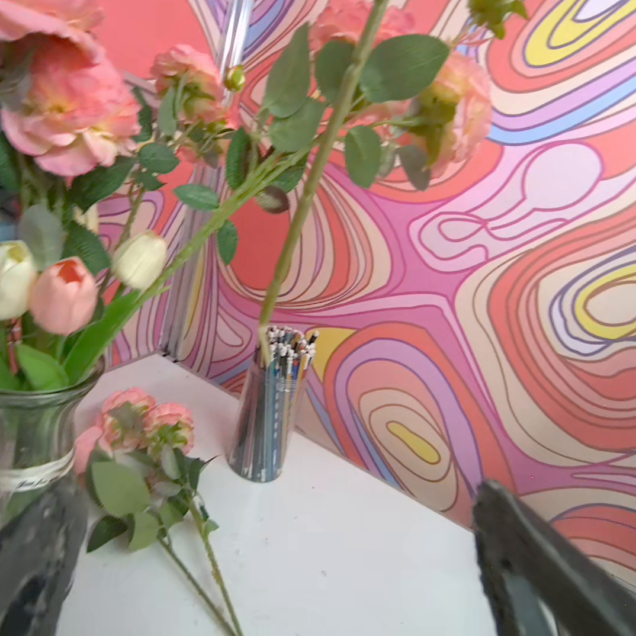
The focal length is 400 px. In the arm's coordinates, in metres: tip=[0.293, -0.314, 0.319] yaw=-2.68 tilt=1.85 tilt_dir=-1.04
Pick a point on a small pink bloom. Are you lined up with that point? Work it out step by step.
Small pink bloom: at (62, 299)
Where the gripper would land if lowered straight down: below the picture
Error right in the picture: about -0.112 m
Error up in the picture: about 0.123 m
Picture right, in the arm's axes = (cos(yaw), sin(yaw)) = (cos(-2.68), sin(-2.68)) = (-0.895, -0.445)
Picture up, in the arm's axes = (-sin(yaw), cos(yaw)) = (0.445, -0.895)
Move = error right * picture right + error up * picture up = -0.112 * (-0.895, -0.445) + 0.123 * (0.445, -0.895) = (0.155, -0.060) m
Goal = tip + move = (0.293, -0.314) + (0.155, -0.060) = (0.448, -0.374) m
Distance to move = sqrt(0.155^2 + (-0.060)^2) = 0.166 m
Lined up (within 0.02 m)? 0.166 >= 0.02, so no
